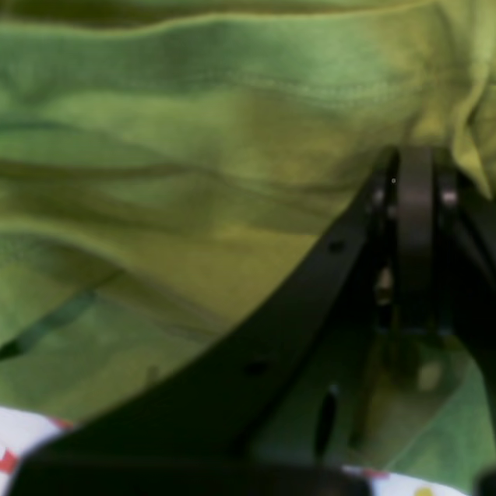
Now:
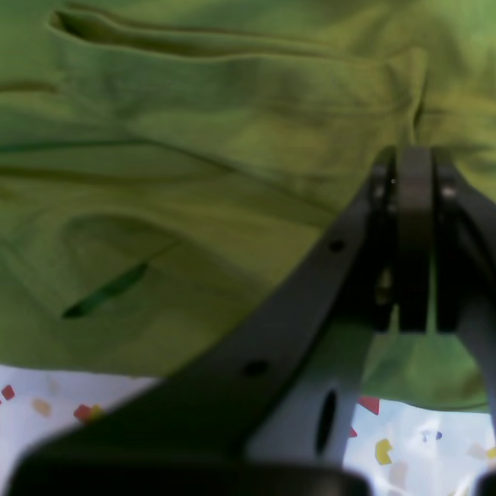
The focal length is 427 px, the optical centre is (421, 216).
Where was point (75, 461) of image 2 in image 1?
on the gripper
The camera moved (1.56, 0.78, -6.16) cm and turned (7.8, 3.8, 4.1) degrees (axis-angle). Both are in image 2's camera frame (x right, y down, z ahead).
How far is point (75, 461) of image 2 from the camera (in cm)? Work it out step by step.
In image 1: it moves with the camera, so can't triangulate
Estimated depth ≈ 3.9 cm
